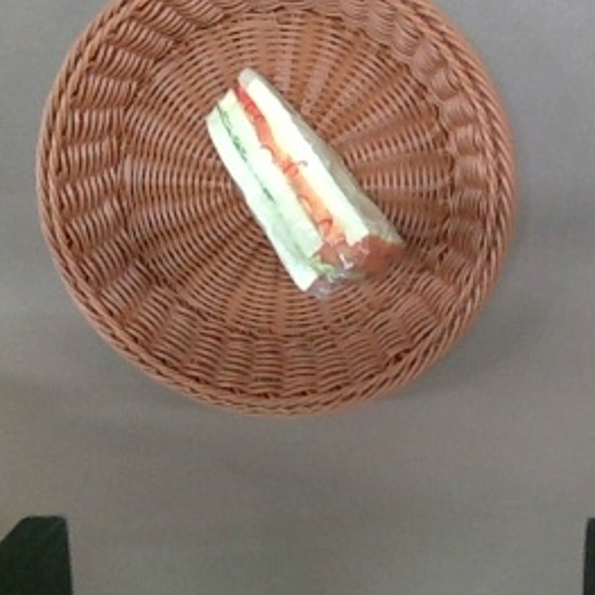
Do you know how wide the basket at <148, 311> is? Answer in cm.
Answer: 29.0
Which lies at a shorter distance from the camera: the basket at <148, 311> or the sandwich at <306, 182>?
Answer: sandwich
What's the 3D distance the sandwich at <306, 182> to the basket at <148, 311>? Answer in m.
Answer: 0.166
